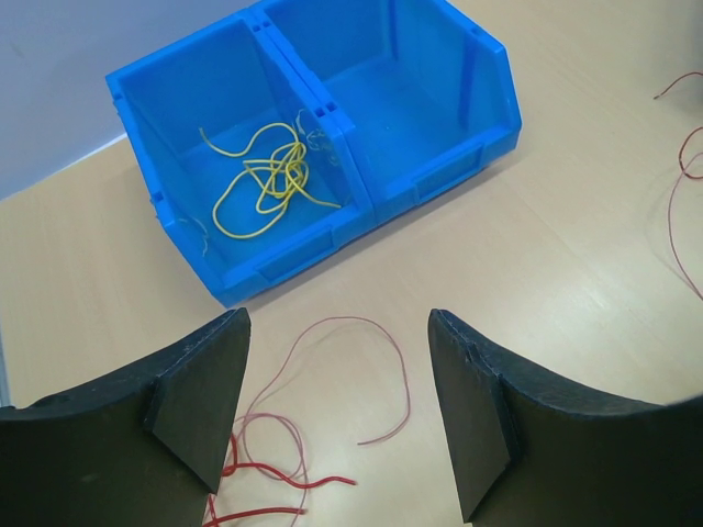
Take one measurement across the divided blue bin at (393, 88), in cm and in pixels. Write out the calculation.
Real size ~ 30.1 cm
Edges: (151, 199), (488, 35)
Apparent size = sqrt((488 - 151)**2 + (199 - 35)**2) = 375 px
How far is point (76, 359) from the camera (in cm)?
40.1
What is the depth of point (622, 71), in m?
0.456
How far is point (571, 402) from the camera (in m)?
0.067
